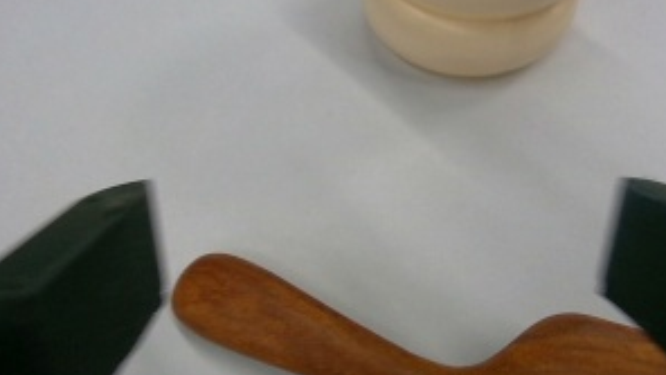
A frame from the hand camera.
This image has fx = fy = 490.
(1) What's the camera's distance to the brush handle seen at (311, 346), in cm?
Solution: Depth: 14.8 centimetres.
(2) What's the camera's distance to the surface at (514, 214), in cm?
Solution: Depth: 19.3 centimetres.
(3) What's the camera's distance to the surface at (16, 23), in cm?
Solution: Depth: 27.4 centimetres.
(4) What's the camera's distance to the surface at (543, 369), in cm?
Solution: Depth: 12.8 centimetres.
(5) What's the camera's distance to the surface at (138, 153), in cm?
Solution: Depth: 22.0 centimetres.
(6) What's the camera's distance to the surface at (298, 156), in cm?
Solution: Depth: 21.5 centimetres.
